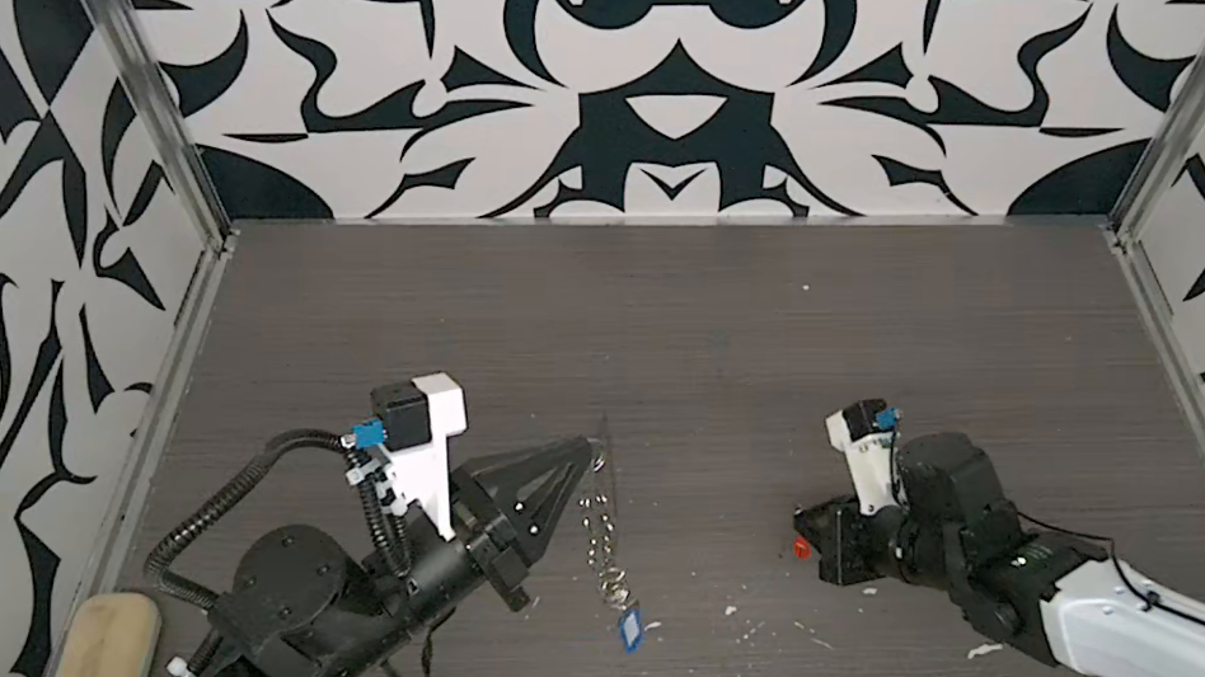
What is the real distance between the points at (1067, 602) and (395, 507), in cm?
41.3
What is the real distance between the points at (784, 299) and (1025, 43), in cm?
39.6
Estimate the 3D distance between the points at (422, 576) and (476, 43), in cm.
70.4
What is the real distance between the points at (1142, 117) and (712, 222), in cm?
53.3
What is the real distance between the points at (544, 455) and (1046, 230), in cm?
89.7
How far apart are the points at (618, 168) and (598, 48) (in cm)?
17.3
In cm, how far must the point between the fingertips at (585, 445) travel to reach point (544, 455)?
3.3
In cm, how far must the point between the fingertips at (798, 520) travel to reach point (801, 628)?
10.7
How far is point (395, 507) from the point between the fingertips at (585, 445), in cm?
13.0
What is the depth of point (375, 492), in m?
0.543
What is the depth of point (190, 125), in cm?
115.5
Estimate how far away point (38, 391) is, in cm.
92.2
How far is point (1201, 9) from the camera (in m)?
1.046
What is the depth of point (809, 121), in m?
1.166
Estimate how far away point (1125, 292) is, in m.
1.200
